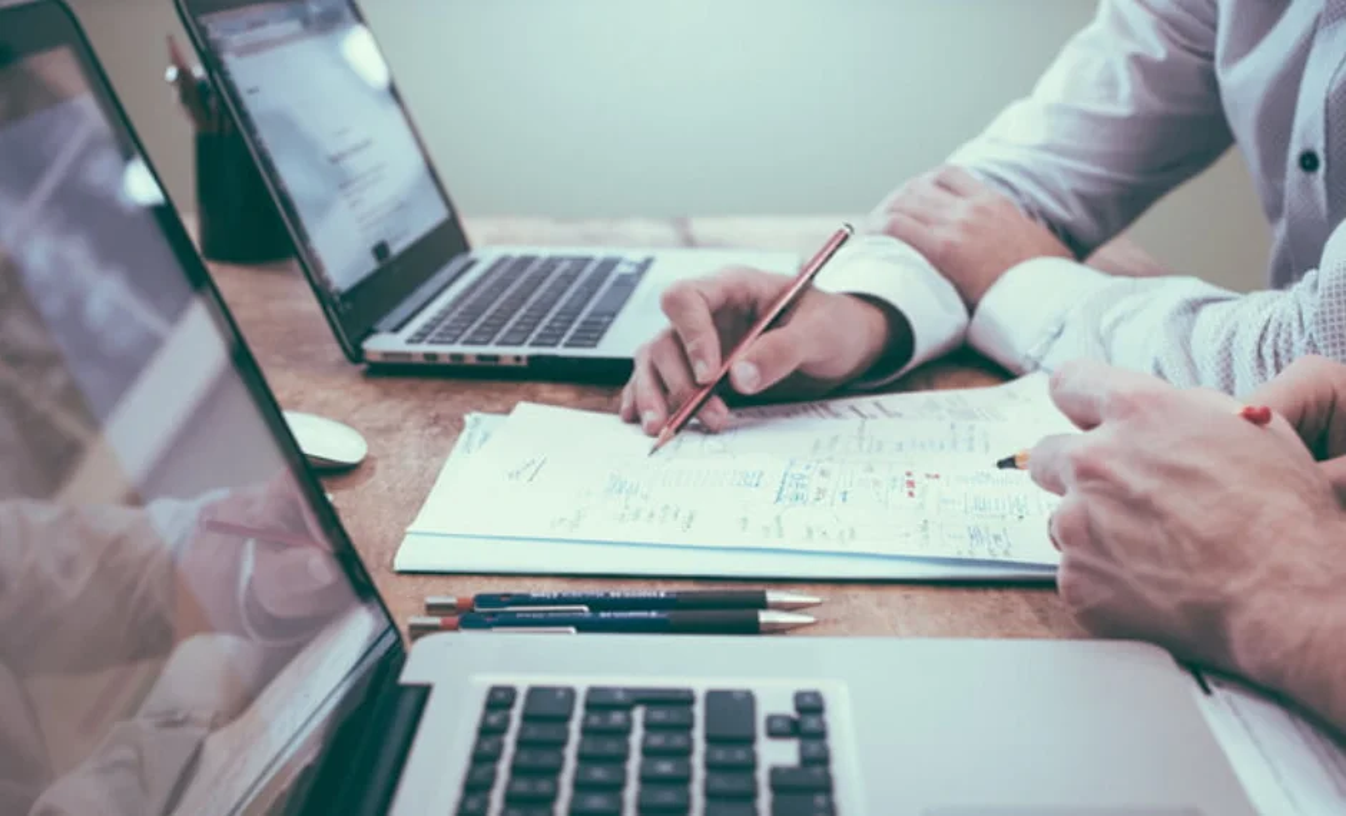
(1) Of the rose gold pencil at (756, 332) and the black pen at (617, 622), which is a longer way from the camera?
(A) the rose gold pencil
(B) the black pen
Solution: A
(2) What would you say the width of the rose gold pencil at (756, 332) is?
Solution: 0.006 meters
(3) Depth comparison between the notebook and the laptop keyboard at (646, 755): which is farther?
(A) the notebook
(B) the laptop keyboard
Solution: A
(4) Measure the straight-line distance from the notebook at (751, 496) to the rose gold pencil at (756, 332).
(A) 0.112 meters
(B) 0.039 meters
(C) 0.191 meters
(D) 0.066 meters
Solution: A
